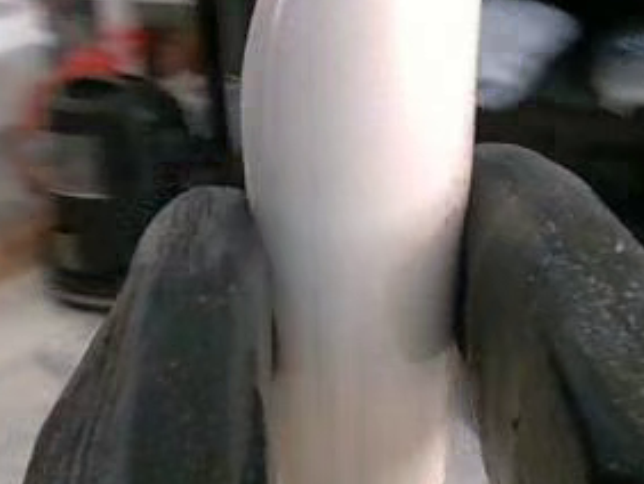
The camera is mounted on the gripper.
[request] Which is further off, point (334,348) or point (533,261)?
[reply] Point (334,348)
[request] What's the 3D distance point (371,384) to point (393,224)?
[reply] 1.8 cm
[request] Tell me the distance between point (327,192) and point (334,348).
[reply] 1.7 cm
[request] Estimate how far from the lens point (371,384) is.
[reply] 9.4 cm
[request] How far is point (393,224) from me, looking through this camera?
[reply] 8.5 cm
